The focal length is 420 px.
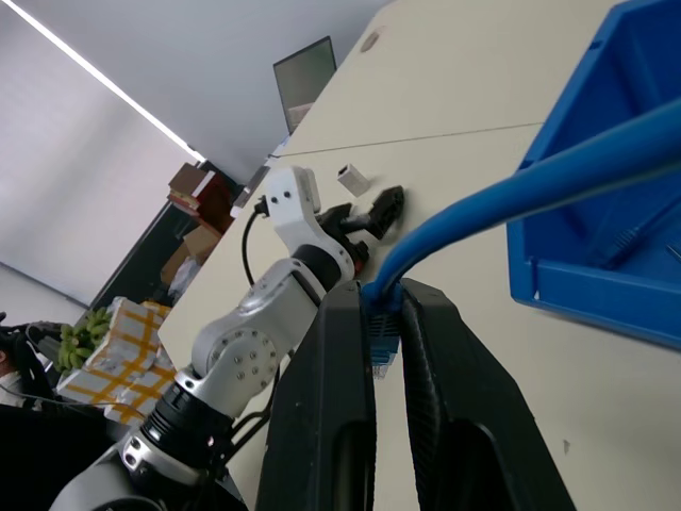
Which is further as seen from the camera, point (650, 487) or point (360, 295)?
point (650, 487)

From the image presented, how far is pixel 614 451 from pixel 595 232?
0.376ft

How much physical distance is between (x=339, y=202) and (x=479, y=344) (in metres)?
0.45

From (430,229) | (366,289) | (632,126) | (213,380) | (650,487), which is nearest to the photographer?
(632,126)

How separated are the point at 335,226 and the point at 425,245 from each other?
1.000ft

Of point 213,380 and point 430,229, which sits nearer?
point 430,229

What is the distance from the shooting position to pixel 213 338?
0.29 m

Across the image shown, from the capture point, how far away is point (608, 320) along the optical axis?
0.19 meters

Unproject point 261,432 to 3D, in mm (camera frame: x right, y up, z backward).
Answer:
(-66, -159, -377)

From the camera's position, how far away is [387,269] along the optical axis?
8.1cm

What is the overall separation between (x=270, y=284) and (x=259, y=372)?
0.208 ft

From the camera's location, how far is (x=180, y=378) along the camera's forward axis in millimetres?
302

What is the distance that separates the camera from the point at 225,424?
299mm

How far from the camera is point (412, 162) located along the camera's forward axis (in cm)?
45.2

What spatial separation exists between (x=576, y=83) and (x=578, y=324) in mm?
133

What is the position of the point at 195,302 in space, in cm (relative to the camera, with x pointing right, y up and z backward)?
(-23.5, -7.9, -70.8)

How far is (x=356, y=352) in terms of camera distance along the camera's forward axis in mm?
68

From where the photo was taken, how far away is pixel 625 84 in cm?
24.4

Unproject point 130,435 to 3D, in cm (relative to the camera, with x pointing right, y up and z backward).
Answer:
(-14.7, -12.9, -29.9)

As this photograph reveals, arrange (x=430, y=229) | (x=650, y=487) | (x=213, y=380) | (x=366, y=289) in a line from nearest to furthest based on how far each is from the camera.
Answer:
(x=430, y=229) < (x=366, y=289) < (x=650, y=487) < (x=213, y=380)

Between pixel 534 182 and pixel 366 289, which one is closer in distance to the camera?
pixel 534 182

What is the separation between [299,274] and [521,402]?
10.42 inches

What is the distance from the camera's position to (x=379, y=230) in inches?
14.87
